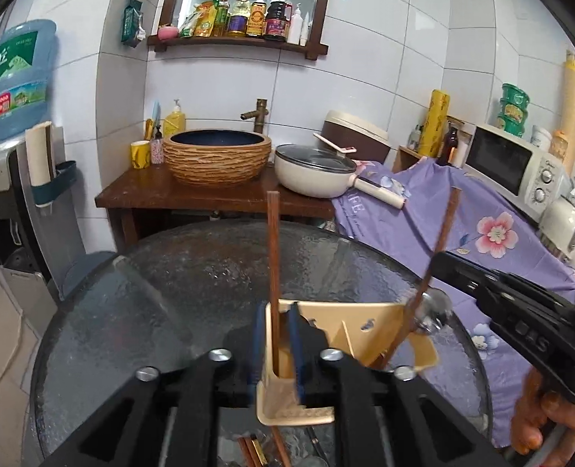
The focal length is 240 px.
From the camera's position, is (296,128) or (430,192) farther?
(296,128)

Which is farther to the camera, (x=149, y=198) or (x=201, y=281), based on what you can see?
(x=149, y=198)

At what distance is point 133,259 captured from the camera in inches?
15.94

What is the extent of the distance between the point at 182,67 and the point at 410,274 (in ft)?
3.76

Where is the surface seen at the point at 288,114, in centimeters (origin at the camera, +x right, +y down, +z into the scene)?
(1.1, -54.0, 99.8)

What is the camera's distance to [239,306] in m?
0.36

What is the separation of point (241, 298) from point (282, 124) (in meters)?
0.88

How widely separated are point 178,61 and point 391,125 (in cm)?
106.8

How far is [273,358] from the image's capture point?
14.8 centimetres

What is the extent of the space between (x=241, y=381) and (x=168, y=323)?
0.30m

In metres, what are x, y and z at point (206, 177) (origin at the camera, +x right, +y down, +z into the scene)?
(-0.243, -0.172, 0.682)

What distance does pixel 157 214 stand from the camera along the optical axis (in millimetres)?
858

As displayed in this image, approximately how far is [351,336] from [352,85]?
1113 mm

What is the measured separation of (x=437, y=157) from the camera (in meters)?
0.91

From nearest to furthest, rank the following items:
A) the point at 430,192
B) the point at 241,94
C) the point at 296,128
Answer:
the point at 430,192 < the point at 241,94 < the point at 296,128

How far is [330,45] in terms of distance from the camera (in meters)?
0.83

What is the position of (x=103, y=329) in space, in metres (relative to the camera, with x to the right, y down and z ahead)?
(-0.276, 0.141, 0.261)

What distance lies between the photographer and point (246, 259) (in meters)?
0.47

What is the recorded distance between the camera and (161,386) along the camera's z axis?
0.183 ft

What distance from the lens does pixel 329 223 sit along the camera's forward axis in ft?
2.53

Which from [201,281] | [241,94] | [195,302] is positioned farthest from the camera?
[241,94]

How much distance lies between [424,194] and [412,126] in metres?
0.51

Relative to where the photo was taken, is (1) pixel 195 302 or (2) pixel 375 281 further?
(2) pixel 375 281
